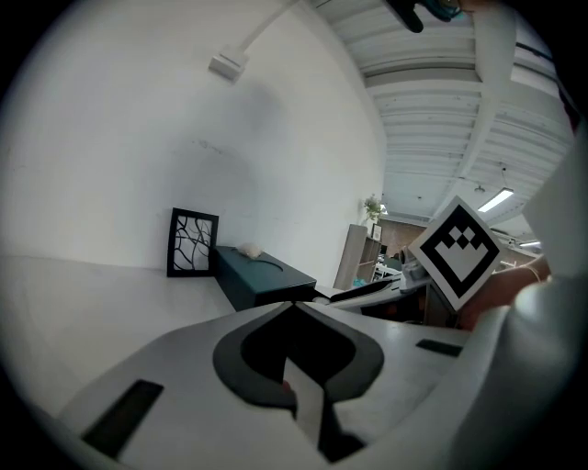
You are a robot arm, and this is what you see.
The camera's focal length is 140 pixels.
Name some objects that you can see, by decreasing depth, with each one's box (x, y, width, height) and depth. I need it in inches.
- small picture frame: [372, 224, 10, 17]; 57.2 in
- green potted plant: [363, 194, 20, 31]; 36.5 in
- grey cabinet: [334, 224, 47, 66]; 34.6 in
- small picture frame: [166, 208, 53, 69]; 11.1 in
- dark teal box: [210, 247, 106, 64]; 7.9 in

